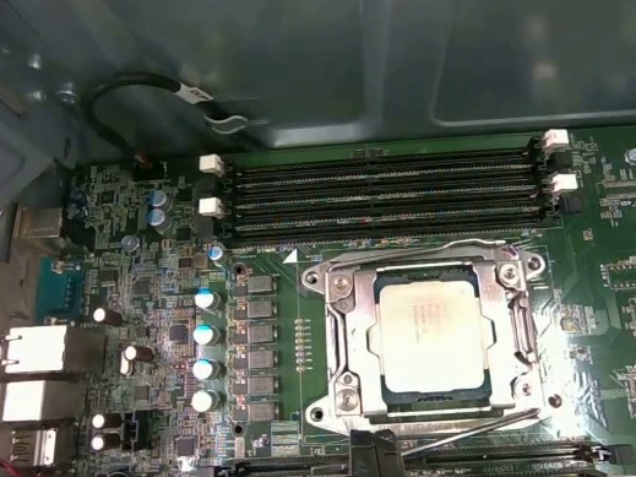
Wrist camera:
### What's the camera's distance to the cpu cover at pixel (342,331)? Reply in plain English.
Looking through the camera, the cpu cover at pixel (342,331) is about 19.5 cm away.

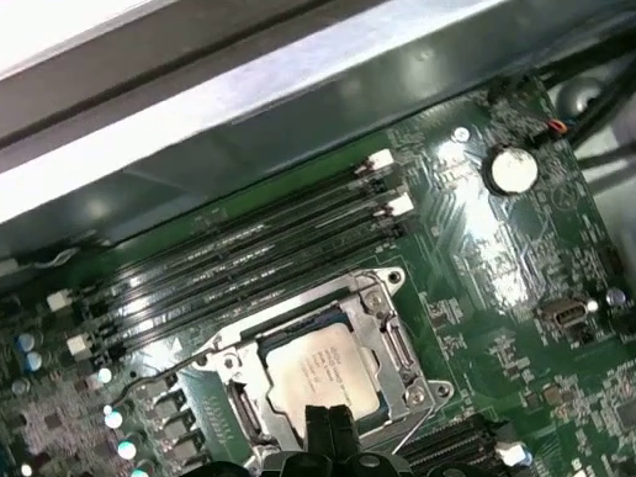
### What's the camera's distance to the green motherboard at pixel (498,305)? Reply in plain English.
Looking through the camera, the green motherboard at pixel (498,305) is about 22.2 cm away.

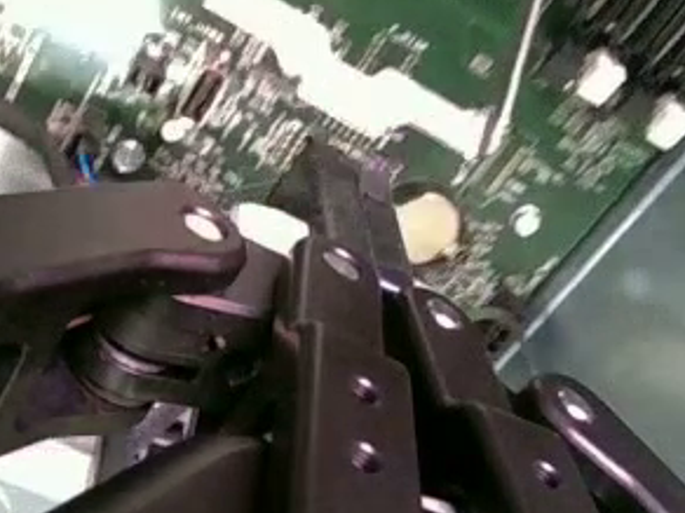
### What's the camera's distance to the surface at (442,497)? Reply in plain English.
Looking through the camera, the surface at (442,497) is about 10.2 cm away.

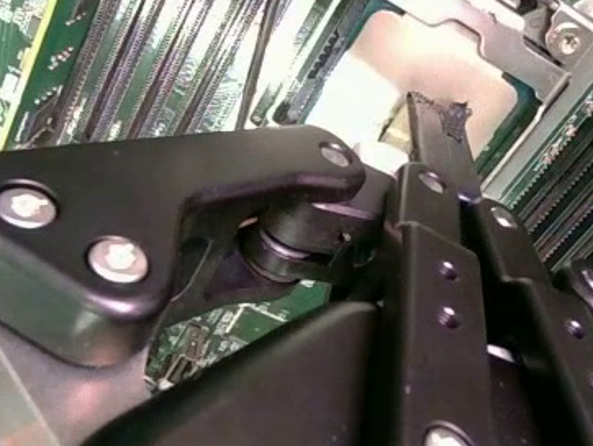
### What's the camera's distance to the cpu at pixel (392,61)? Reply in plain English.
Looking through the camera, the cpu at pixel (392,61) is about 15.2 cm away.

